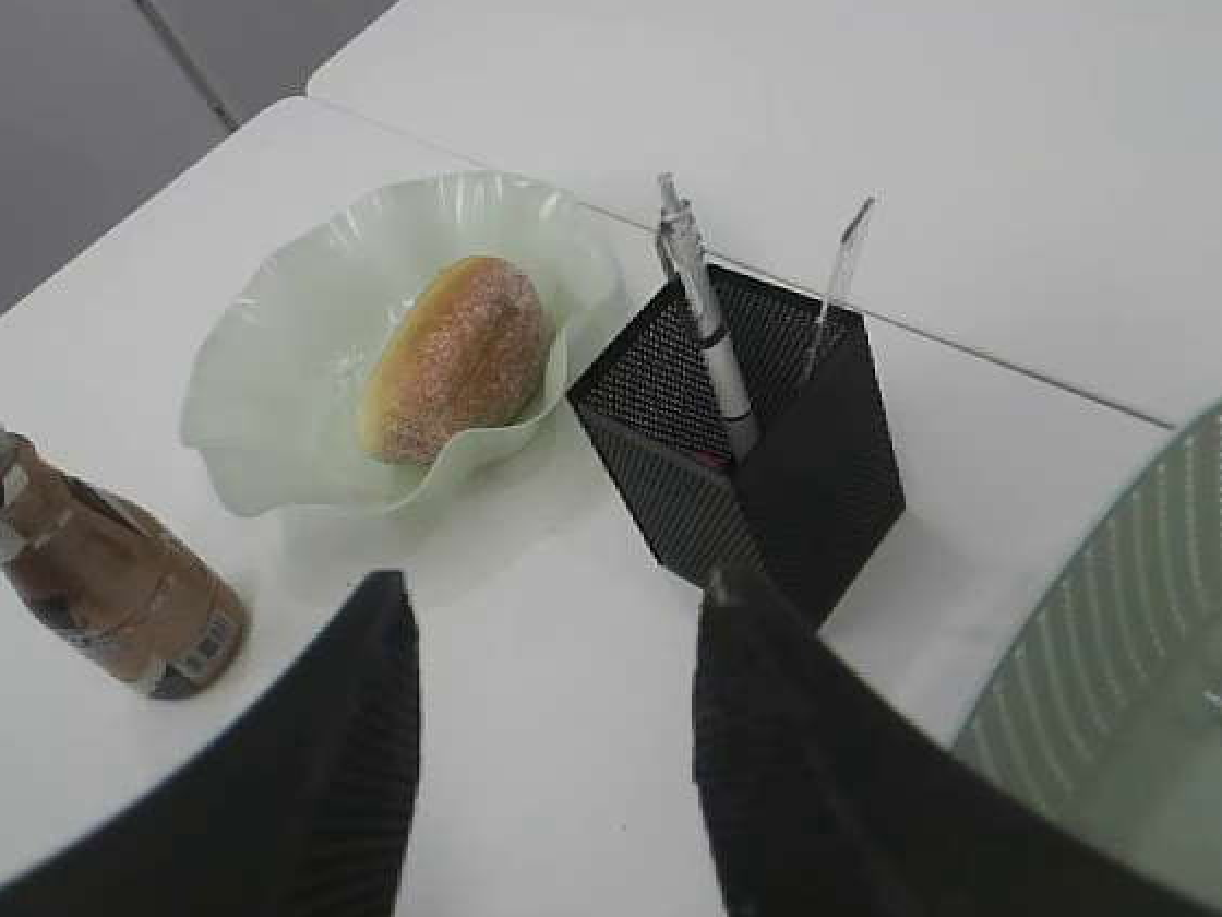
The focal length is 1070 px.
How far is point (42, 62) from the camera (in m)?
1.23
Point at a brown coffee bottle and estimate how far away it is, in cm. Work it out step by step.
Position in the image: (92, 566)
Edges: (22, 602), (104, 492)
Apparent size = √((104 − 22)² + (602 − 492)²) = 137 px
Actual size ≈ 5.1 cm
Distance from the camera = focal length × actual size ÷ apparent size = 1070 × 5.1 ÷ 137 = 39.8 cm
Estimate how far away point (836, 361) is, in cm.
33.1
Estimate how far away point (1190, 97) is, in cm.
49.2
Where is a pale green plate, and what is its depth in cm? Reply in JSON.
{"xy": [282, 370], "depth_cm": 56.1}
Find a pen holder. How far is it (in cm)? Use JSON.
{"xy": [801, 511], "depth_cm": 34.8}
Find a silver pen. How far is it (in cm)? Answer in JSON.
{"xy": [679, 241], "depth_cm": 36.2}
